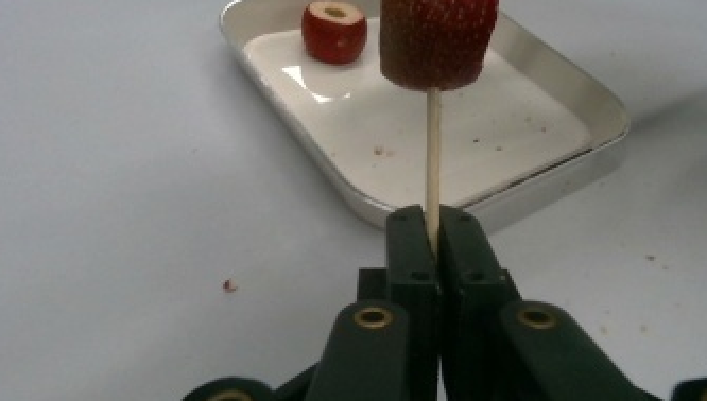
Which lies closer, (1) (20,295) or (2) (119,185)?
(1) (20,295)

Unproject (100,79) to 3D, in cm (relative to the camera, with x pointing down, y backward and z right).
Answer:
(-4.9, -19.6, -10.3)

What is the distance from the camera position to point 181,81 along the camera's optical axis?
202mm

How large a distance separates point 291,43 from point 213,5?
2.12 inches

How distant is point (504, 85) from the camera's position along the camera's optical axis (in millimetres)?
233

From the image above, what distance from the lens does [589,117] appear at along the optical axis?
220 millimetres

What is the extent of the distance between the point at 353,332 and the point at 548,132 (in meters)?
0.18

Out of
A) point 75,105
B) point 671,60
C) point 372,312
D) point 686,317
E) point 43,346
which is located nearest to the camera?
point 372,312

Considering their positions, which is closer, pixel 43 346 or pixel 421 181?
pixel 43 346

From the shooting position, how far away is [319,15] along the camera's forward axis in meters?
0.21

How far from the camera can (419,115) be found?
0.671 ft

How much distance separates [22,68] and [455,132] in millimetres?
178

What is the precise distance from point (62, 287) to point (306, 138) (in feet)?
0.28

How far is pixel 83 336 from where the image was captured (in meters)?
0.12

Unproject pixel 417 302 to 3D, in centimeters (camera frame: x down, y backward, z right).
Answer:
(1.6, -7.3, 1.0)

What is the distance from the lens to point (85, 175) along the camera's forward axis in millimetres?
161

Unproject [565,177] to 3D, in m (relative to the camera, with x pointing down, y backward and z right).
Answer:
(-0.010, -0.196, 0.093)

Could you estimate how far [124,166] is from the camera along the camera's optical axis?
0.17 m

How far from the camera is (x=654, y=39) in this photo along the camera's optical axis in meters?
0.31

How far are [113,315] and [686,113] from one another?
293mm

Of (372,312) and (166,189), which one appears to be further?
(166,189)

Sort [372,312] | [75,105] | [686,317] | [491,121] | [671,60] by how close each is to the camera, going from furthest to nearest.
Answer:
[671,60] > [491,121] > [75,105] > [686,317] > [372,312]

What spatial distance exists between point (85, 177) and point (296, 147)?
7.3 centimetres
